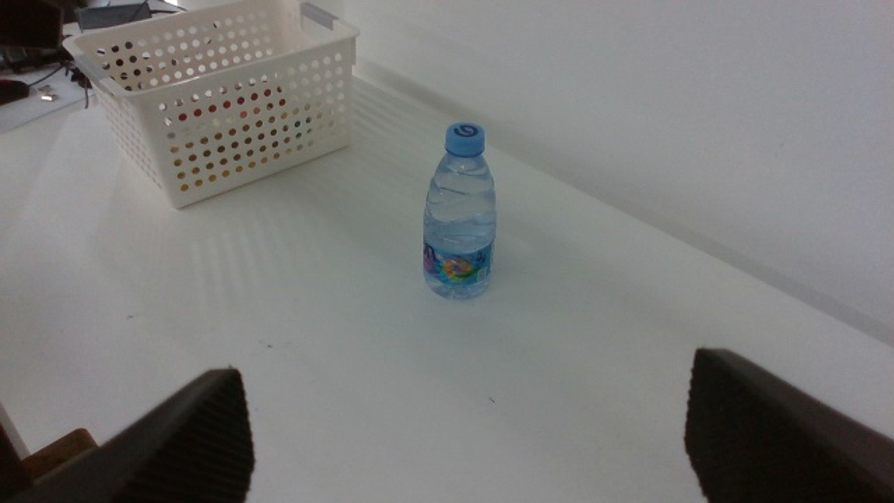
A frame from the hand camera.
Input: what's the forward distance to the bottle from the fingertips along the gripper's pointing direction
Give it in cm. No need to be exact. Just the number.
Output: 40
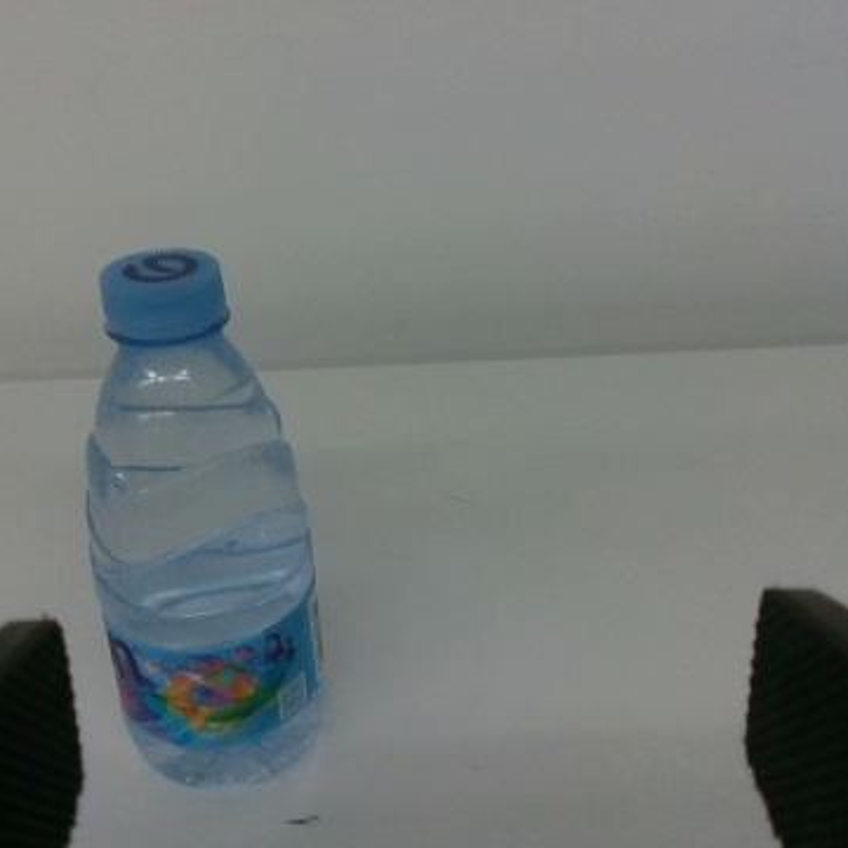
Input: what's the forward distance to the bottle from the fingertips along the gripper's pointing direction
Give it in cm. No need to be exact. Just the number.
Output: 16
